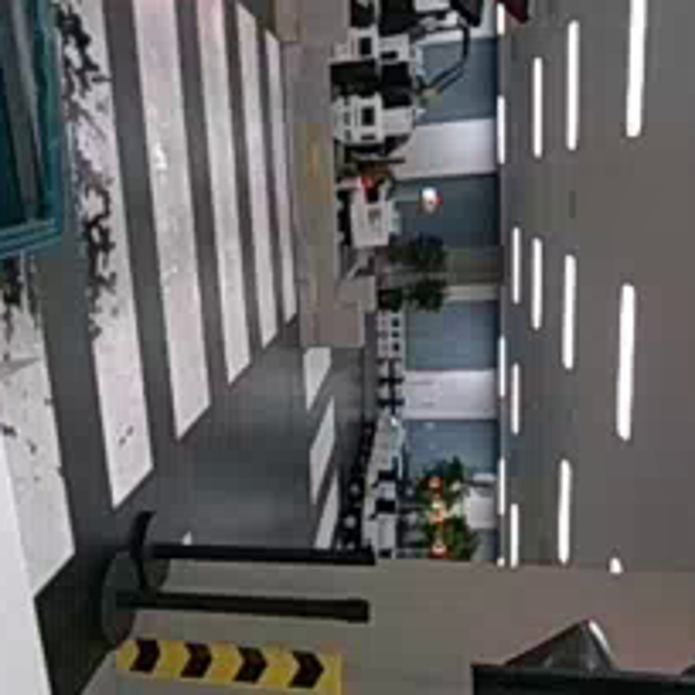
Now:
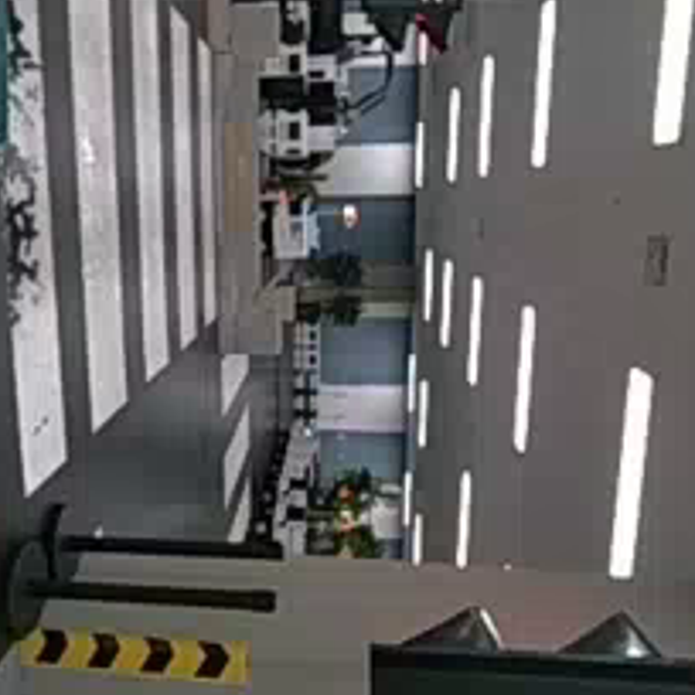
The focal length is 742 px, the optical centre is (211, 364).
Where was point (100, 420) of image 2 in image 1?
[183, 426]
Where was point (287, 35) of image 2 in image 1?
[357, 19]
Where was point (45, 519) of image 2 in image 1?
[134, 528]
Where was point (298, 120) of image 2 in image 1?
[371, 105]
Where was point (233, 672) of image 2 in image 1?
[328, 682]
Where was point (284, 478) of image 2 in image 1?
[372, 470]
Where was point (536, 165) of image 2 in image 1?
[631, 134]
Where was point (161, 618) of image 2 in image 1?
[254, 627]
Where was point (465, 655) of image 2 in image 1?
[578, 678]
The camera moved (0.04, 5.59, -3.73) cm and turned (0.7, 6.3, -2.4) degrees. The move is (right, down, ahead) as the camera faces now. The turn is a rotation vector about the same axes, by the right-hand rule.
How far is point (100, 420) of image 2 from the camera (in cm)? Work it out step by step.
Match in image 1: (183, 426)
Lens distortion: small
Without the rotation = (183, 426) rotated by (-0.7, -6.3, 2.4) degrees = (98, 433)
Shift in y = 433 - 420 = 13 px
Pixels from centre = 433 - 364 = 69 px
Depth = (focal length · move down - pixels from centre · move ahead) / shift = (742 · 5.59 - 69 · (-3.73)) / 13 = (4147.78 - (-257.37)) / 13 = 4405.15 / 13 = 338.9 cm
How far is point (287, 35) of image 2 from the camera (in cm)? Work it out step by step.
Match in image 1: (357, 19)
Lens distortion: small
Without the rotation = (357, 19) rotated by (-0.7, -6.3, 2.4) degrees = (287, 40)
Shift in y = 40 - 35 = 5 px, too small to triangulate
Estimated depth ≈ 840.3 cm
